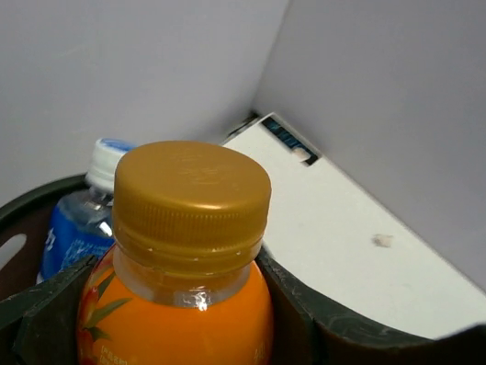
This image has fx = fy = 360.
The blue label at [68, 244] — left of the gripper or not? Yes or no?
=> Yes.
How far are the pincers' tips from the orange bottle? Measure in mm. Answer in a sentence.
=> Measured at the fingertips, my distance to the orange bottle is 55 mm.
